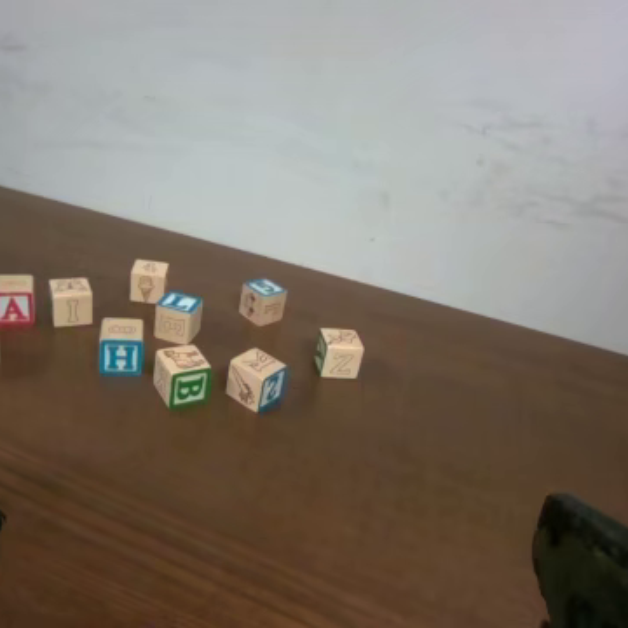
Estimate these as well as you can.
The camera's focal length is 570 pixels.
Q1. If you ran np.flipud on the photo, which side would the butterfly cube at (184, 372) appear on, right or left?
(A) left
(B) right
A1. (A) left

Q2. If the butterfly cube at (184, 372) were pushed sideways until it fit snugly against the red-faced cube at (13, 286), which way would it travel in the photo, right or left?
(A) right
(B) left
A2. (B) left

